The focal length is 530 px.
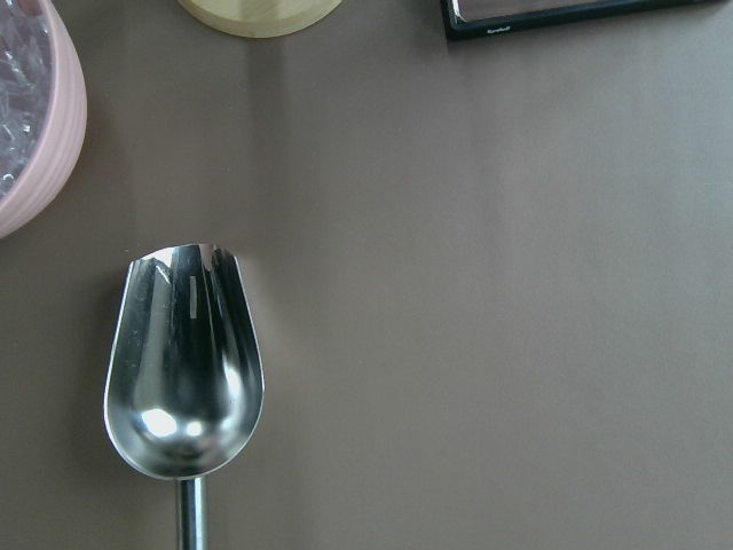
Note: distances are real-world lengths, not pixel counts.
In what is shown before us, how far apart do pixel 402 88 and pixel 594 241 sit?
0.557 ft

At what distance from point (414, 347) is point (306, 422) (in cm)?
8.9

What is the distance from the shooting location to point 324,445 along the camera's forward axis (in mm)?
360

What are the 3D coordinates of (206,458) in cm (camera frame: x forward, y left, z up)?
(32.5, 9.9, -11.4)

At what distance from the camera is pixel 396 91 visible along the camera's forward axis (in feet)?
1.21

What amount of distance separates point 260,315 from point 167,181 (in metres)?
0.11

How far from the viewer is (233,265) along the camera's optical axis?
351 mm

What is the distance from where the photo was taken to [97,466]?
0.36m

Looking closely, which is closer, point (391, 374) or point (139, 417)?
point (139, 417)

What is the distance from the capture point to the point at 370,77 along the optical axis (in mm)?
369

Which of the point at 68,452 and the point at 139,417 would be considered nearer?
the point at 139,417

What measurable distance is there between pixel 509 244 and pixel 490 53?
0.441 feet

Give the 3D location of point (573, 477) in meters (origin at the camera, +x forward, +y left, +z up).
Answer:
(0.360, -0.140, -0.139)

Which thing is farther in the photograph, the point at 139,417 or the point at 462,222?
the point at 462,222

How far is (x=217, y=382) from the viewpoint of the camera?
1.107 ft

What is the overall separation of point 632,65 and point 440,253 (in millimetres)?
189

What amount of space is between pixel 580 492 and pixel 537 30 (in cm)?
32.0

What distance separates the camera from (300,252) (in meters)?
0.36

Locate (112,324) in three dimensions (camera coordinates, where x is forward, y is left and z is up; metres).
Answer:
(0.362, 0.174, -0.035)

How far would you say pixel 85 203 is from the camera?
0.36 m

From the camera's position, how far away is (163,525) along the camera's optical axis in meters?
0.36
